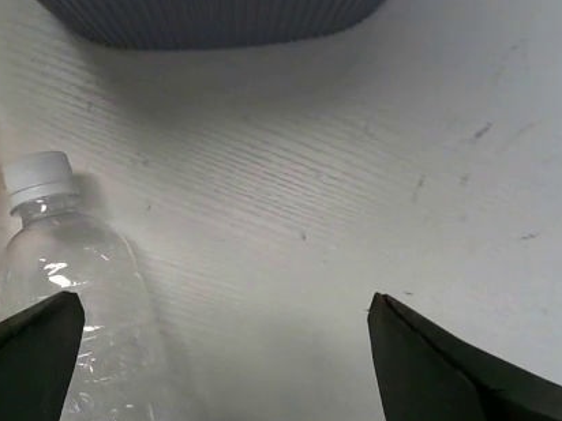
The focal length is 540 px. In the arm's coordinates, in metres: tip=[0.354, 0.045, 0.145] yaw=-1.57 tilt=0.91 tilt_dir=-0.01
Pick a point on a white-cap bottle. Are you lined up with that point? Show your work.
White-cap bottle: pixel (104, 361)
Going straight down, the gripper lands at: (232, 283)
Offset right in the image ≈ -0.066 m
Offset up in the image ≈ -0.042 m
Image right, in the arm's axes = (cos(yaw), sin(yaw)) = (cos(-1.57), sin(-1.57)) = (0.001, -1.000)
Image up, in the arm's axes = (-sin(yaw), cos(yaw)) = (1.000, 0.001)
Move = offset right × image right + offset up × image up = -0.066 × (0.001, -1.000) + (-0.042) × (1.000, 0.001) = (-0.042, 0.066) m
Target = tip + move = (0.354, 0.045) + (-0.042, 0.066) = (0.312, 0.111) m
Length of the move = √((-0.042)² + 0.066²) = 0.078 m
Lined up (within 0.02 m)? 0.078 ≥ 0.02, so no
